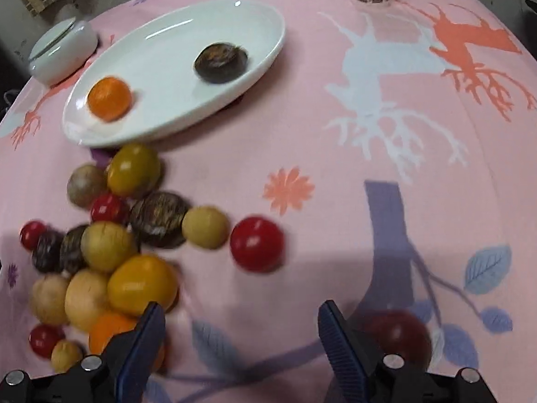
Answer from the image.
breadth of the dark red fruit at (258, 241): 3.0 cm.
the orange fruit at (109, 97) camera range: 22.8 cm.
